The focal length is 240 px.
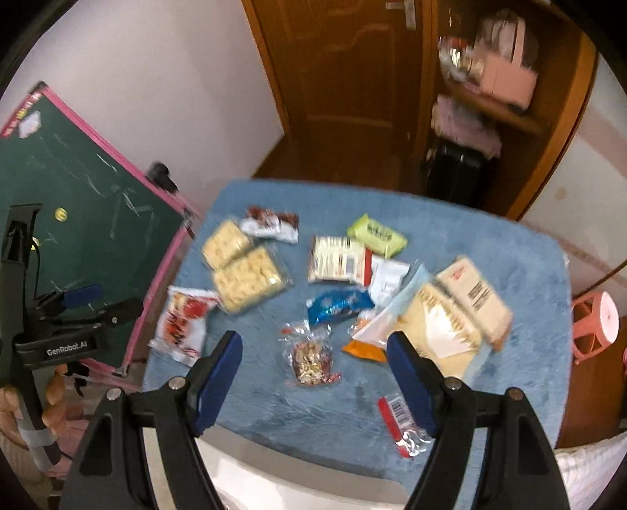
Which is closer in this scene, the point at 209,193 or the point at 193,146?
the point at 193,146

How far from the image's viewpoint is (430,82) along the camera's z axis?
79.0cm

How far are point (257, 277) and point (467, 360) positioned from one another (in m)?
0.277

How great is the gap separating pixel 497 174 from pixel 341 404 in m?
0.980

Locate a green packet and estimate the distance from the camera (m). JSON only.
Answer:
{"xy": [376, 233], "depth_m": 0.314}

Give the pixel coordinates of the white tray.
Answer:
[298, 477]

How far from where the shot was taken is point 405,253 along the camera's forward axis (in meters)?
0.312

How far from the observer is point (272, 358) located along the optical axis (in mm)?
285

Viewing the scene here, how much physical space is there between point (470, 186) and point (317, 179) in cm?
82.2

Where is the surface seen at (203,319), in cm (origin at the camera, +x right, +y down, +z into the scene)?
(-15.1, 6.6, 29.7)

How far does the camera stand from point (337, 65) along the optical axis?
903 mm

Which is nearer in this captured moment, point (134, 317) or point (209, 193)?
point (134, 317)

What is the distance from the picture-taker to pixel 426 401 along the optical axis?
0.069 meters

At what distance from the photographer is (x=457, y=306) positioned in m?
0.252

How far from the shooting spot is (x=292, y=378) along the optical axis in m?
0.270

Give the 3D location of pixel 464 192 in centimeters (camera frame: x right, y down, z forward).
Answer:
(67.6, -34.8, 88.3)

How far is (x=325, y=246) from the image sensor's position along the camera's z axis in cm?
31.6

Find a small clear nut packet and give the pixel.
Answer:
(312,357)

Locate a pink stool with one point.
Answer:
(596, 325)

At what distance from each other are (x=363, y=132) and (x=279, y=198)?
3.919 feet

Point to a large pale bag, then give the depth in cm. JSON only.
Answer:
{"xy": [443, 325], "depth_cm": 23.3}

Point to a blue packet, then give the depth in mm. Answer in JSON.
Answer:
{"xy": [339, 306], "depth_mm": 271}
